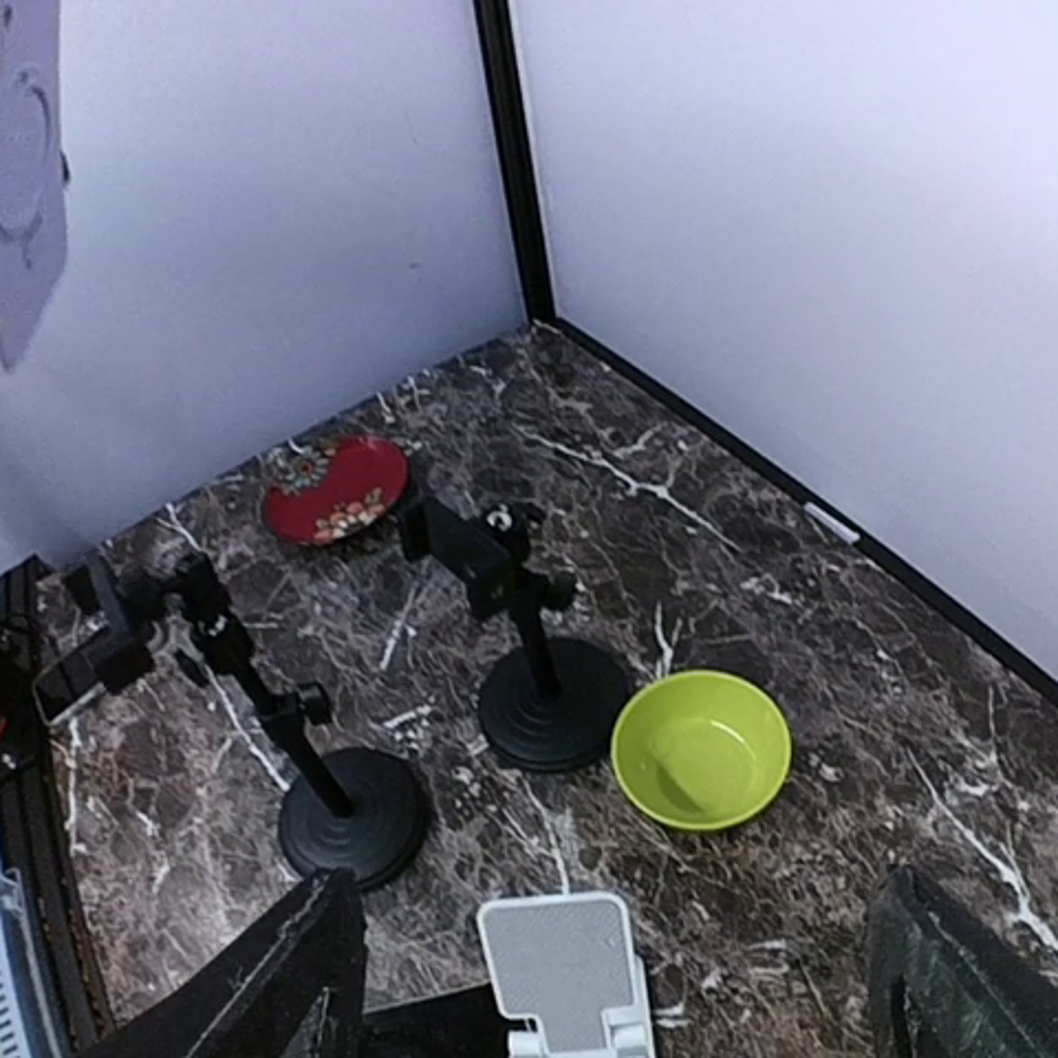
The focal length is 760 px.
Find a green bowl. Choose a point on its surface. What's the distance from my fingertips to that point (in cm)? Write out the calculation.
Where the fingertips would meet: at (614, 915), depth ≈ 9.4 cm
Green bowl: at (699, 737), depth ≈ 50.6 cm
Ahead = object depth − fingertip depth = 50.6 − 9.4 = 41.2 cm
Right of the fingertips ≈ 6.1 cm
Down from the fingertips ≈ 9.0 cm
Straight-line distance = √(ahead² + right² + down²) = √(41.2² + 6.1² + 9.0²) = 42.6 cm
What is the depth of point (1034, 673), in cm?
54.3
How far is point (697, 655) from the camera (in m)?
0.57
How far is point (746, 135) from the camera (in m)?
0.55
